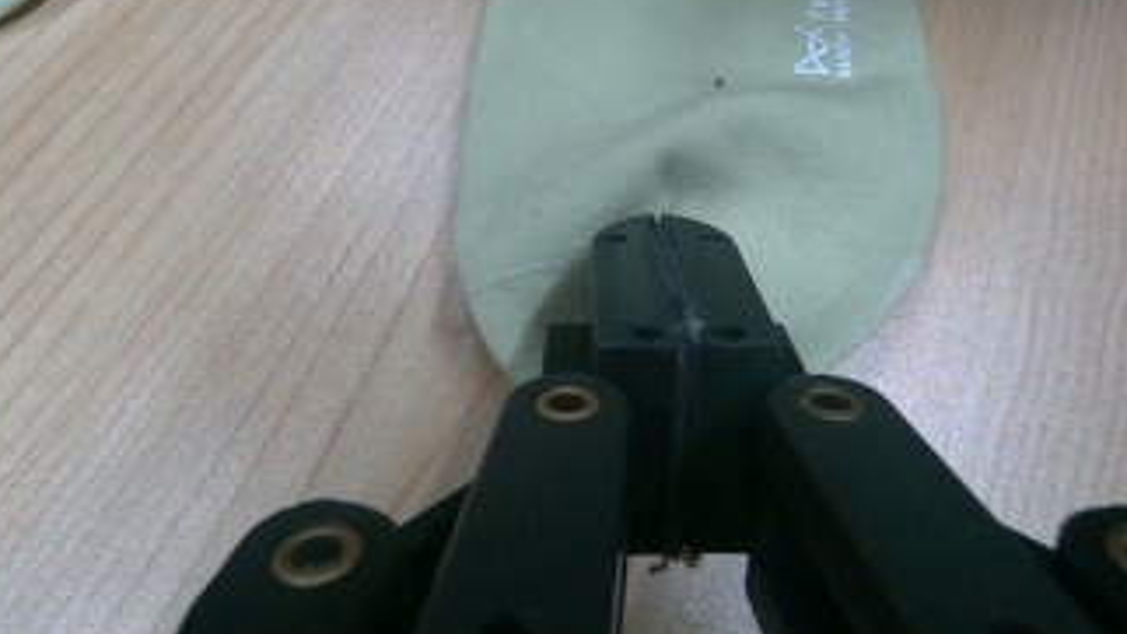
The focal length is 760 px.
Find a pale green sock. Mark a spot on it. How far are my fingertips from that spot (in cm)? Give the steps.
Where the fingertips would meet: pixel (649, 310), depth: about 11.4 cm
Pale green sock: pixel (705, 89), depth: about 11.7 cm
Forward = object depth - fingertip depth = 11.7 - 11.4 = 0.3 cm
Right of the fingertips: about 0.9 cm
Down from the fingertips: about -3.4 cm
Straight-line distance = sqrt(forward^2 + right^2 + down^2) = sqrt(0.3^2 + 0.9^2 + (-3.4)^2) = 3.5 cm
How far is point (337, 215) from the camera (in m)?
0.119
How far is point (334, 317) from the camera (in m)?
0.112
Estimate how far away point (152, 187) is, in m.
0.120
